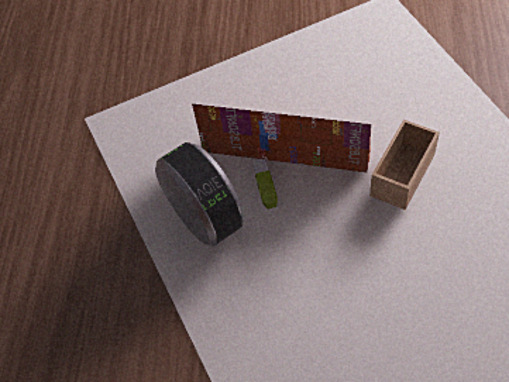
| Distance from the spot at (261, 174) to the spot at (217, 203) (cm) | 9.2 cm |
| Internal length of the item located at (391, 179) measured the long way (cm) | 6.3 cm |
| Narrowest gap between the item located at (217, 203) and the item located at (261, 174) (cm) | 3.0 cm |
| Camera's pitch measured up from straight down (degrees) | 35 degrees |
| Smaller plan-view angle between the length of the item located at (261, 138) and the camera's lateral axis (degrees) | 12 degrees |
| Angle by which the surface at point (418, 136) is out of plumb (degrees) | 1 degree |
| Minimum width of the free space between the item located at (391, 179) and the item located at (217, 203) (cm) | 11.5 cm |
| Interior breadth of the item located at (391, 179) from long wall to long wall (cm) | 2.9 cm |
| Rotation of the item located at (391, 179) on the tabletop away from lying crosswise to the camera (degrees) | 60 degrees |
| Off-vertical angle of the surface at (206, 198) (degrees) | 49 degrees |
